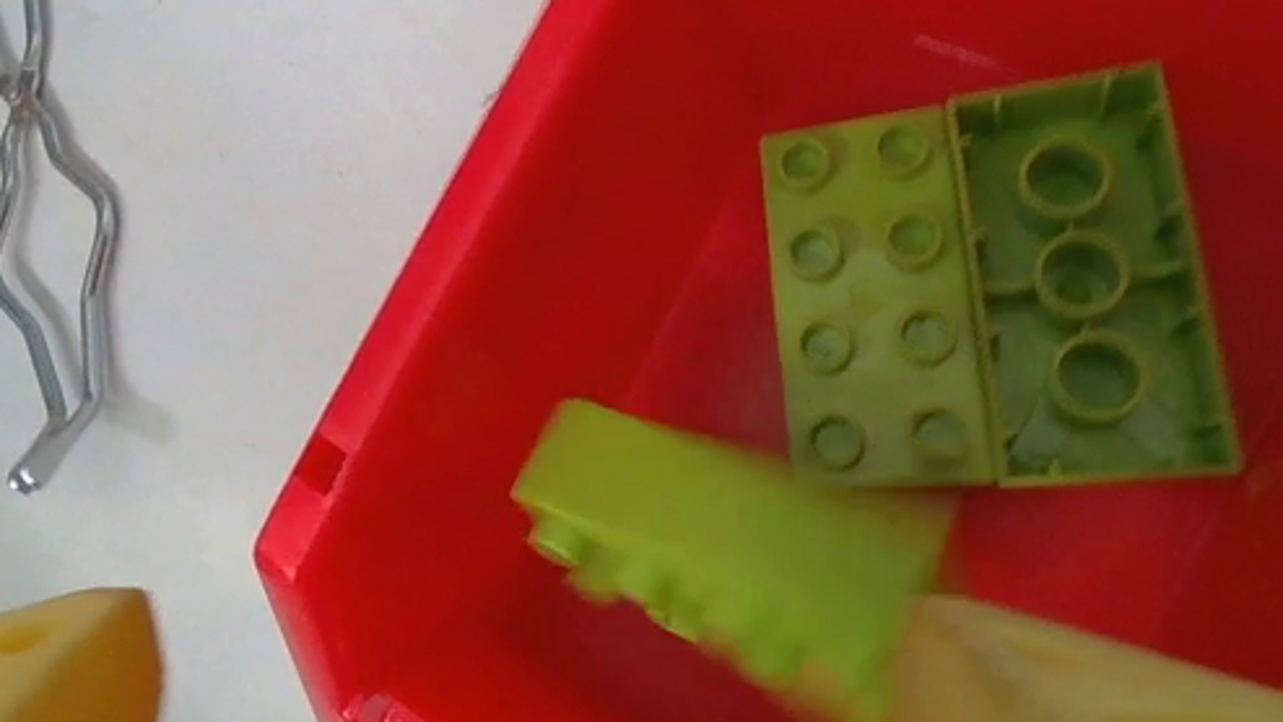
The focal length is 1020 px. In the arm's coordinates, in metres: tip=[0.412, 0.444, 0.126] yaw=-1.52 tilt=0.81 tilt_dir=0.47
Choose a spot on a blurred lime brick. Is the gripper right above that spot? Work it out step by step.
Blurred lime brick: at (741, 564)
Going straight down, the gripper lands at: (704, 606)
Offset right in the picture ~ 0.006 m
Offset up in the picture ~ 0.007 m
Picture right, in the arm's axes = (cos(yaw), sin(yaw)) = (cos(-1.52), sin(-1.52)) = (0.051, -0.999)
Picture up, in the arm's axes = (-sin(yaw), cos(yaw)) = (0.999, 0.051)
Move = offset right * picture right + offset up * picture up = 0.006 * (0.051, -0.999) + 0.007 * (0.999, 0.051) = (0.007, -0.006) m
Goal = tip + move = (0.412, 0.444) + (0.007, -0.006) = (0.419, 0.438) m
Length of the move = sqrt(0.007**2 + (-0.006)**2) = 0.009 m
Lined up (within 0.02 m)? 0.009 < 0.02, so yes
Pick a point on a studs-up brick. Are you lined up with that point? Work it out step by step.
Studs-up brick: at (876, 292)
Going straight down, the gripper lands at: (704, 606)
Offset right in the picture ~ 0.027 m
Offset up in the picture ~ 0.051 m
Picture right, in the arm's axes = (cos(yaw), sin(yaw)) = (cos(-1.52), sin(-1.52)) = (0.051, -0.999)
Picture up, in the arm's axes = (-sin(yaw), cos(yaw)) = (0.999, 0.051)
Move = offset right * picture right + offset up * picture up = 0.027 * (0.051, -0.999) + 0.051 * (0.999, 0.051) = (0.052, -0.024) m
Goal = tip + move = (0.412, 0.444) + (0.052, -0.024) = (0.464, 0.420) m
Length of the move = sqrt(0.052**2 + (-0.024)**2) = 0.057 m
Lined up (within 0.02 m)? 0.057 >= 0.02, so no
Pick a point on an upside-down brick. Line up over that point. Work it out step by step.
Upside-down brick: at (1094, 279)
Going straight down, the gripper lands at: (704, 606)
Offset right in the picture ~ 0.060 m
Offset up in the picture ~ 0.050 m
Picture right, in the arm's axes = (cos(yaw), sin(yaw)) = (cos(-1.52), sin(-1.52)) = (0.051, -0.999)
Picture up, in the arm's axes = (-sin(yaw), cos(yaw)) = (0.999, 0.051)
Move = offset right * picture right + offset up * picture up = 0.060 * (0.051, -0.999) + 0.050 * (0.999, 0.051) = (0.053, -0.057) m
Goal = tip + move = (0.412, 0.444) + (0.053, -0.057) = (0.465, 0.387) m
Length of the move = sqrt(0.053**2 + (-0.057)**2) = 0.078 m
Lined up before the move (within 0.02 m)? 0.078 >= 0.02, so no
